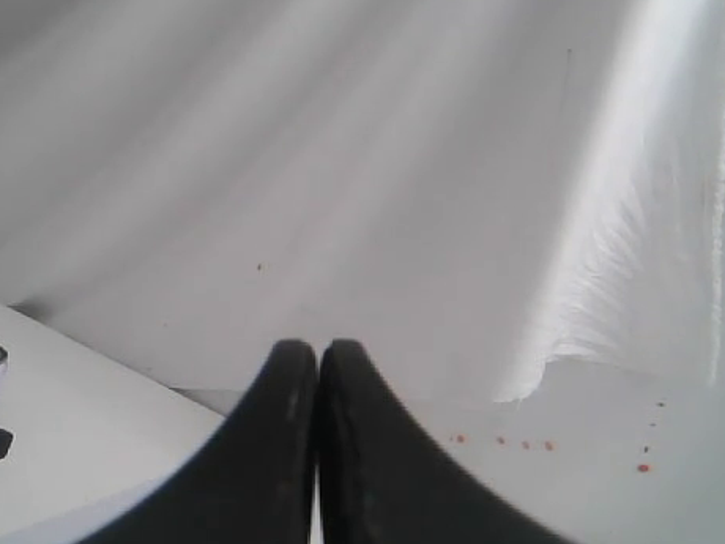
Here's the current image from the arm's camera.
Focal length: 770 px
Prompt: camera to the surface at <152, 486> distance pls
Use mm. No need to be exact. Say it as you would aloud.
Response: seven hundred thirty-one millimetres

Prompt: Does the camera see the surface at <713, 420> at a greater distance than the surface at <118, 366>?
Response: nope

Prompt: Tell which is farther away: the surface at <183, 478> or the surface at <141, 406>.
Response: the surface at <141, 406>

Prompt: Is the gap between the camera and the surface at <550, 202> smaller than 1000 millimetres?
Response: yep

